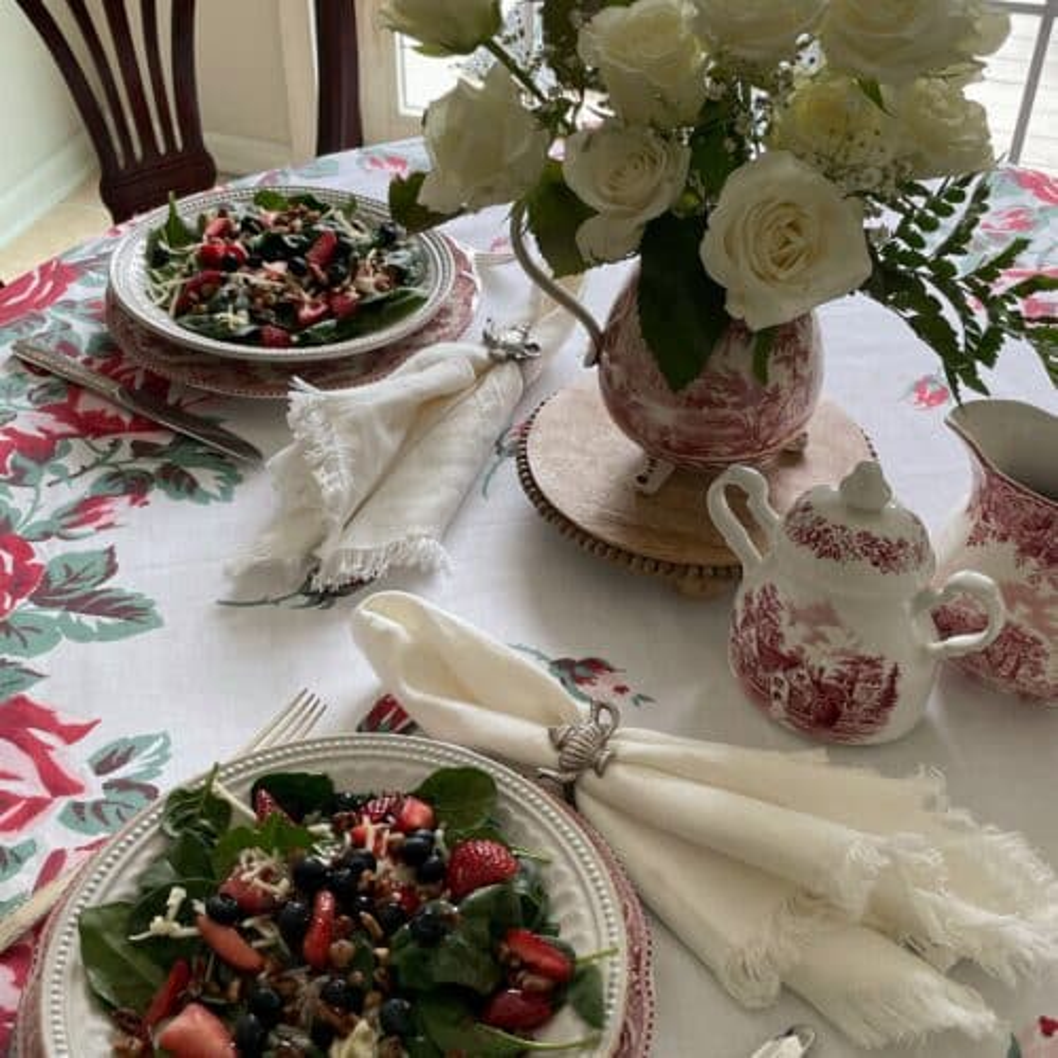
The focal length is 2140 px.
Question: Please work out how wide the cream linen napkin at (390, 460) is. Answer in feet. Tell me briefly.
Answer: I'd say 0.4ft.

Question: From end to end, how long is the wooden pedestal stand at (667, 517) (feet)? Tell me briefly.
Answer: That's around 0.7ft.

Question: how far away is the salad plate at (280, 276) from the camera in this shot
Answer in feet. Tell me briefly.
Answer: That's 4.7ft.

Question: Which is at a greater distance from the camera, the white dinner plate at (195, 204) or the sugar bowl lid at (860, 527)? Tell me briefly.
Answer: The white dinner plate is deeper.

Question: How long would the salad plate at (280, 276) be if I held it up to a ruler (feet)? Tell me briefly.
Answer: Roughly 0.8ft at its longest.

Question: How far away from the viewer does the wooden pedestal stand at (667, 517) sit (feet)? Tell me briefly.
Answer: It's 4.2ft away.

